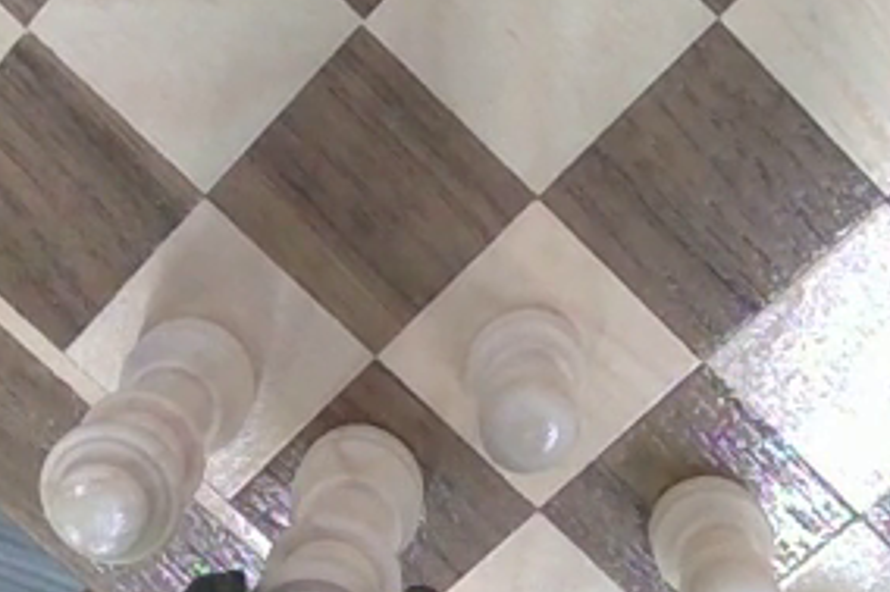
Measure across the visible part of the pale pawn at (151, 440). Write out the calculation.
Physical span ≈ 1.4 cm
Edge pixels: (96, 404), (201, 473)
Apparent span = √((201 − 96)² + (473 − 404)²) = 126 px
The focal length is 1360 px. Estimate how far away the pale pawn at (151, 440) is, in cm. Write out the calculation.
Depth = focal length × physical span ÷ apparent span = 1360 × 1.4 ÷ 126 = 15.1 cm
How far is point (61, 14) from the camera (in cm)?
17.1
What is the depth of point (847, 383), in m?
0.175
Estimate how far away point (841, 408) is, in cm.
17.6
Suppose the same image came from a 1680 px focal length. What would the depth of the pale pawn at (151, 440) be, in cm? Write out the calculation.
Depth = focal length × physical span ÷ apparent span = 1680 × 1.4 ÷ 126 = 18.7 cm
